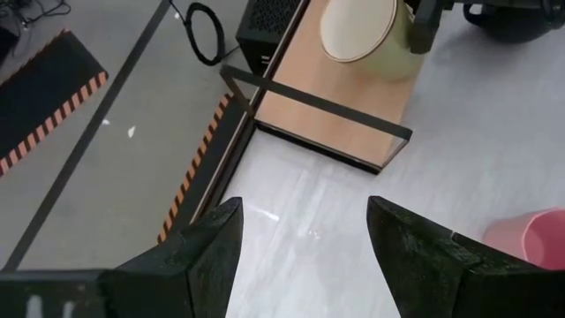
> I'd like the distance from the camera to point x=196, y=269. Use centimetres. A rough figure will do.
6 cm.
> I need the actual distance from point x=196, y=269 to point x=451, y=73, not the on-screen one. Use centimetres. A rough figure will do.
51 cm.
> Depth-wise, point x=451, y=73 or point x=201, y=101: which comes first?
Point x=451, y=73.
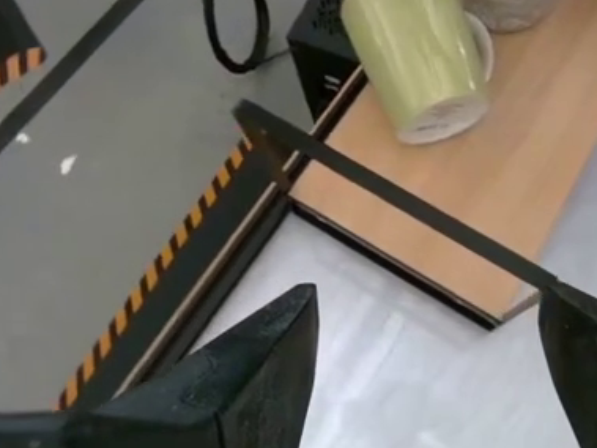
> I'd like the distance from the camera to point x=402, y=376. Use centimetres. A rough figure will do.
41 cm.
> I need the actual distance from point x=38, y=286 to point x=339, y=130, not the on-screen one. Use centimetres. A rough figure will do.
125 cm.
> Depth-wise, point x=569, y=407 or point x=32, y=442: which comes first?
Point x=32, y=442.
